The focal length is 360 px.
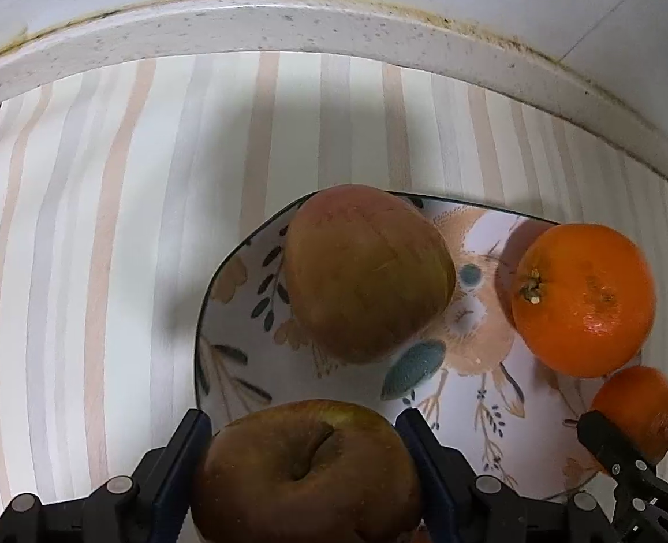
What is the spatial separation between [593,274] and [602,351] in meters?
0.04

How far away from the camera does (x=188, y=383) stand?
15.4 centimetres

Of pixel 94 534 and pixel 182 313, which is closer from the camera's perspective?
pixel 94 534

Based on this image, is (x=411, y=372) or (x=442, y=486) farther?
(x=411, y=372)

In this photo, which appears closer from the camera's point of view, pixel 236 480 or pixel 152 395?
pixel 236 480

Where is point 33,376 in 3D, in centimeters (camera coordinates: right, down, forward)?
(-16.8, 5.3, 13.8)

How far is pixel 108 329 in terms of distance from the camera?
15.2 cm

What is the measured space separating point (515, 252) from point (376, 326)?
0.372ft

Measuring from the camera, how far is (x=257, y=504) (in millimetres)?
65

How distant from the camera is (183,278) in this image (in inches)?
6.44

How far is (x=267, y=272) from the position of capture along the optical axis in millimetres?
153

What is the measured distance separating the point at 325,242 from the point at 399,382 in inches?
3.43

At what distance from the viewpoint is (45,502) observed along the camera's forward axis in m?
0.12

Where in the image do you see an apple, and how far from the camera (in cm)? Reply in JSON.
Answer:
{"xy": [305, 503], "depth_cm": 6.4}

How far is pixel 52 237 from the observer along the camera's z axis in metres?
0.15

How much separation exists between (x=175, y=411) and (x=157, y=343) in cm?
3.5

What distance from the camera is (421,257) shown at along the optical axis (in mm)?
114

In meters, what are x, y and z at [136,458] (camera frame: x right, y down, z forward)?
(-0.100, 0.093, 0.141)
